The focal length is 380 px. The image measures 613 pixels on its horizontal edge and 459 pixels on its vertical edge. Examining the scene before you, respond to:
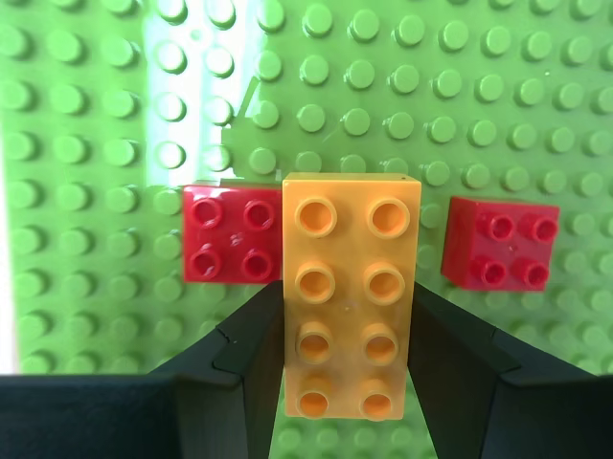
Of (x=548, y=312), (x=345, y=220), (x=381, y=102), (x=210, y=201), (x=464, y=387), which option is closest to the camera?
(x=464, y=387)

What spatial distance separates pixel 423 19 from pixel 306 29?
42 millimetres

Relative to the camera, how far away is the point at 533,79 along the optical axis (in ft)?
0.451

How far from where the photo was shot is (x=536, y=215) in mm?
130

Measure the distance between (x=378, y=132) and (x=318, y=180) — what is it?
5.9 cm

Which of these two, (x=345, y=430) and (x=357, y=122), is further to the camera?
(x=345, y=430)

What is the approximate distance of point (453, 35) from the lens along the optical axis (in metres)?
0.132

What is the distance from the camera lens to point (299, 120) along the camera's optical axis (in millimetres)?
134

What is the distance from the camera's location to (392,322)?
96mm

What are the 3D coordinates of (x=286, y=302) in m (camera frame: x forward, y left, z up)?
(0.096, 0.007, -0.019)

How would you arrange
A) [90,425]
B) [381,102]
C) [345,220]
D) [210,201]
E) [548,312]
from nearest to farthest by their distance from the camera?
[90,425], [345,220], [210,201], [381,102], [548,312]

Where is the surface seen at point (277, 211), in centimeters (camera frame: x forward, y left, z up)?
(12.2, 1.1, 0.6)

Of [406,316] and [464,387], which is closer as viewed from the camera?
[464,387]

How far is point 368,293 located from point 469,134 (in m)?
0.084

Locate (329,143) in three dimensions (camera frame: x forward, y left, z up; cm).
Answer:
(13.8, -0.6, 3.1)

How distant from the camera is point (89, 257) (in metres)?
0.138

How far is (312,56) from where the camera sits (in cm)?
13.0

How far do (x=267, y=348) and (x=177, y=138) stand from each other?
0.089 m

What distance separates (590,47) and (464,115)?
0.052 metres

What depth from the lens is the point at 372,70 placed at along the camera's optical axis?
132mm

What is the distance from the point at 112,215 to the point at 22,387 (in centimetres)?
11.3

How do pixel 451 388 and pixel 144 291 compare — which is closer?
pixel 451 388

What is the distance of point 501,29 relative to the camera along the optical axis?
133 millimetres
